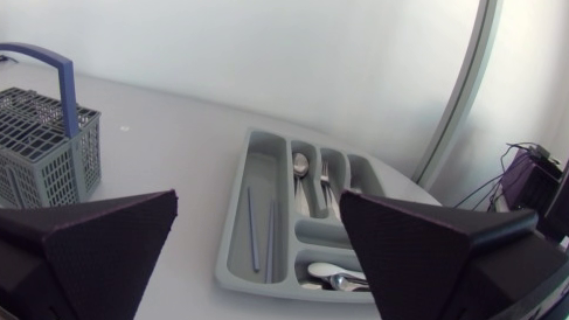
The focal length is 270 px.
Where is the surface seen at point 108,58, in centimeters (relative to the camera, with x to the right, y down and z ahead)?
(-55.4, -30.7, 65.8)

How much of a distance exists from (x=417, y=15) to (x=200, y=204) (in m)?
0.816

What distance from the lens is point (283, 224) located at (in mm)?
371

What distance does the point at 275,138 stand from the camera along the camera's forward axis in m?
0.554

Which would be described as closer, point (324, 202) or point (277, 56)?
point (324, 202)

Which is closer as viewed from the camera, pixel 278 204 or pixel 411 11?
pixel 278 204

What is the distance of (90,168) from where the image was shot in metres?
0.305

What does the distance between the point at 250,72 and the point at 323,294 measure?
2.067 ft

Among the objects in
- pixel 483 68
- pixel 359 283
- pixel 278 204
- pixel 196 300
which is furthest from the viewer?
pixel 483 68

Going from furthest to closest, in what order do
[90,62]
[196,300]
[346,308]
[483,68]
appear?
[90,62]
[483,68]
[346,308]
[196,300]

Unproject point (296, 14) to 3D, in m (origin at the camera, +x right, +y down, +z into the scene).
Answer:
(0.039, -0.403, 0.662)

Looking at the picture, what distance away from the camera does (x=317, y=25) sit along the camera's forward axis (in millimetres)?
682

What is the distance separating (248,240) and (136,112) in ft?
1.425

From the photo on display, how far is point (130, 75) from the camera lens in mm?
697

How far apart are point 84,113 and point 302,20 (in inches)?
23.90

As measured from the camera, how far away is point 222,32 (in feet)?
2.191

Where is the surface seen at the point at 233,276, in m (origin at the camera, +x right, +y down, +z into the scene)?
(-0.054, 0.129, 0.270)

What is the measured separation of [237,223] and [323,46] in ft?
1.859

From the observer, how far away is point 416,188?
661 millimetres

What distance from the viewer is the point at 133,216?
0.066 meters

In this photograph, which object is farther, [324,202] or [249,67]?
[249,67]

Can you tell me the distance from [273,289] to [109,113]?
53.5cm

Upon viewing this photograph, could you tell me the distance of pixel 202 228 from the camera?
35.6 centimetres
